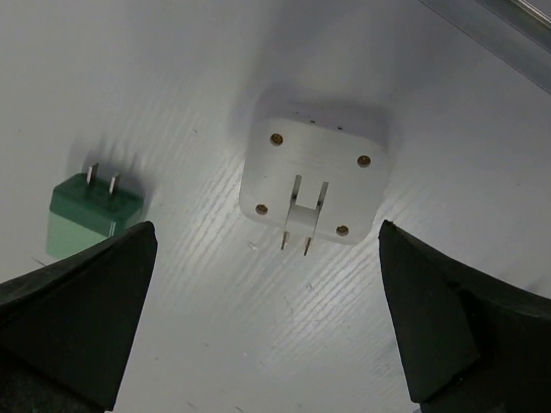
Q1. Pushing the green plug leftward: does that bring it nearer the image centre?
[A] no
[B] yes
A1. A

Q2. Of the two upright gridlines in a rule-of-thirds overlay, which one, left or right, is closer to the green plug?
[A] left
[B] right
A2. A

